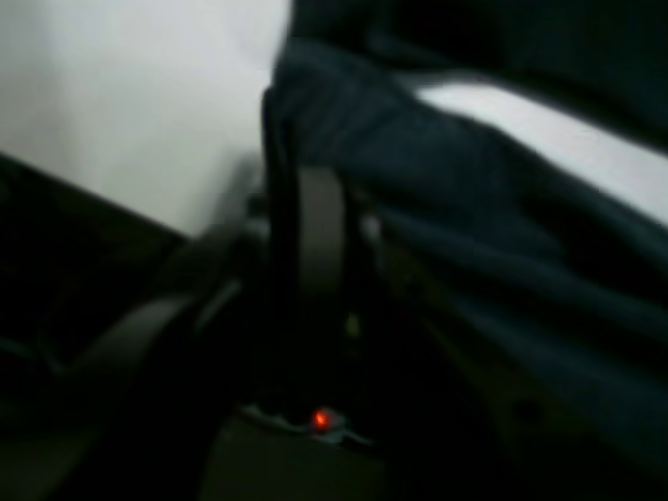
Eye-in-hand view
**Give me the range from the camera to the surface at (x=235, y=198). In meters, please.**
0.163 meters

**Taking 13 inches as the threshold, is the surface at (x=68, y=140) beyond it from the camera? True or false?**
False

